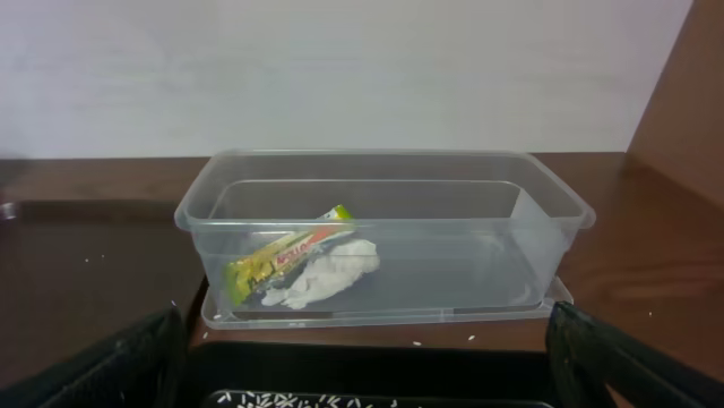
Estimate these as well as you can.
1. Verify: the spot at pixel [427, 93] has smaller depth from the camera than the spot at pixel [420, 286]. Write 1 for yes and 0 for no.
0
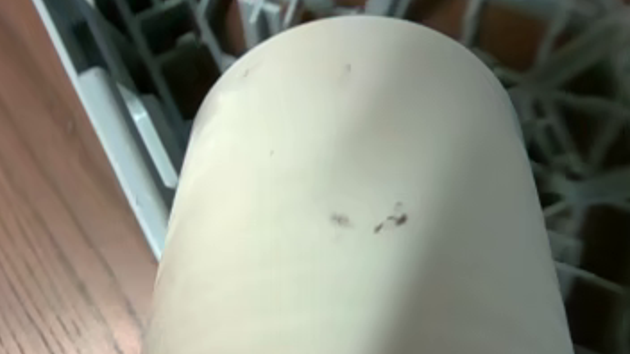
2. Verify: the spot at pixel [446, 67] has smaller depth from the camera than the spot at pixel [99, 263]. Write 1 for yes and 0 for no.
1
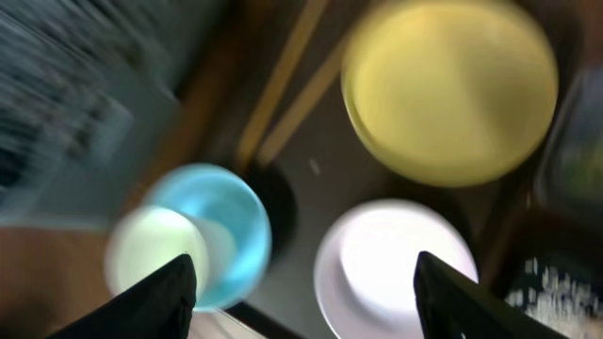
3. Verify: the spot at pixel [427, 230] has smaller depth from the camera than the spot at pixel [213, 217]. Write 1 for yes and 0 for no.
1
